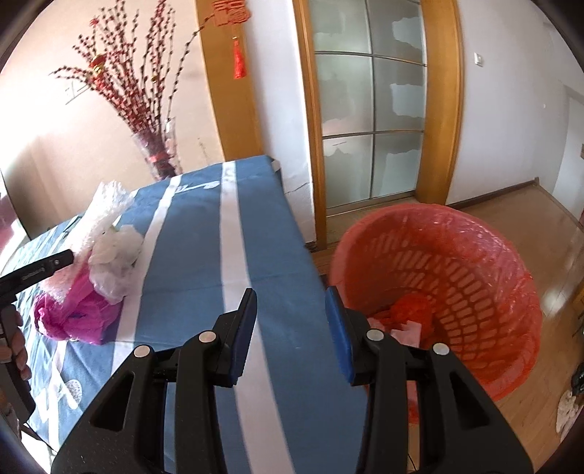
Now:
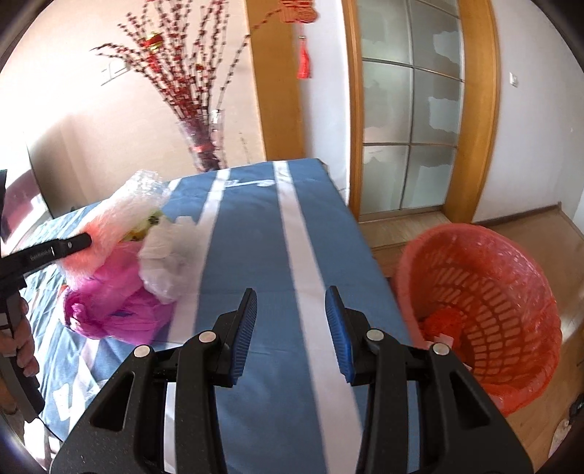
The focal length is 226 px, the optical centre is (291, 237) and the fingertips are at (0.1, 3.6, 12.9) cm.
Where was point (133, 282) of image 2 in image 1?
[86, 286]
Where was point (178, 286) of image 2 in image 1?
[122, 288]
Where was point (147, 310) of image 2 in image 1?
[97, 311]
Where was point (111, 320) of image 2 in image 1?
[69, 322]
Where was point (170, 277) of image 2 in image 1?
[115, 280]
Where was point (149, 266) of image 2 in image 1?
[97, 270]
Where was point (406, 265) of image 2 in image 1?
[342, 252]
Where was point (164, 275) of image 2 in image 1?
[110, 278]
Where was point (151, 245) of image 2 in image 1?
[98, 251]
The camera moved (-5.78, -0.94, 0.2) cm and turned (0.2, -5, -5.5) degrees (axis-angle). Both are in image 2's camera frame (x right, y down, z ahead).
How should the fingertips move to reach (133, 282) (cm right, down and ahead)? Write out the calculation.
Same point in image 1: (86, 286)
Lens distortion: too large to triangulate
Depth ≈ 18.5 cm
Right of the camera ≈ -16.2 cm
Down from the camera ≈ 4.6 cm
Offset = (right, down, depth) − fingertips = (-16.2, 4.6, 18.5) − (0.1, 3.6, 12.9) = (-16.3, 1.0, 5.6) cm
Between the fingers? no
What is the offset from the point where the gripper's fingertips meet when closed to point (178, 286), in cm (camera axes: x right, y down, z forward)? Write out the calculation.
Same point in image 1: (122, 288)
Lens distortion: too large to triangulate
Depth ≈ 20.3 cm
Right of the camera ≈ -11.4 cm
Down from the camera ≈ 5.0 cm
Offset = (right, down, depth) − fingertips = (-11.4, 5.0, 20.3) − (0.1, 3.6, 12.9) = (-11.5, 1.4, 7.4) cm
Between the fingers? no
